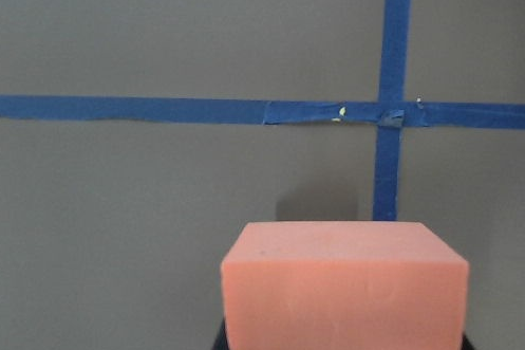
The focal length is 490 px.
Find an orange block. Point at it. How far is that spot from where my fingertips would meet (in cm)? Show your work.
Where the fingertips would meet: at (335, 338), depth ≈ 16.0 cm
Orange block: at (344, 312), depth ≈ 12.5 cm
Ahead = object depth − fingertip depth = 12.5 − 16.0 = -3.5 cm
Right of the fingertips ≈ 0.0 cm
Down from the fingertips ≈ -1.9 cm
Distance = √(ahead² + right² + down²) = √((-3.5)² + 0.0² + (-1.9)²) = 4.0 cm
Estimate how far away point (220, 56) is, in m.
0.200
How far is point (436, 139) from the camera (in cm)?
19.7
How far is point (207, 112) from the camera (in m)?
0.201
